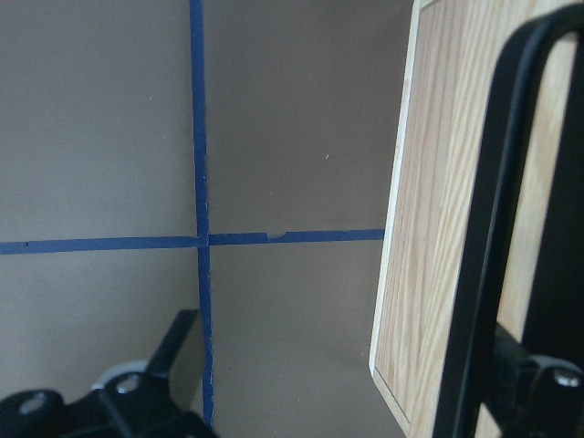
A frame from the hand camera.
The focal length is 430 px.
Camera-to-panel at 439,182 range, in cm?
Roughly 28.9 cm
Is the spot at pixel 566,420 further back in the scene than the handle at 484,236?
No
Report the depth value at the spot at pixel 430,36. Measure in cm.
Roughly 31.7 cm
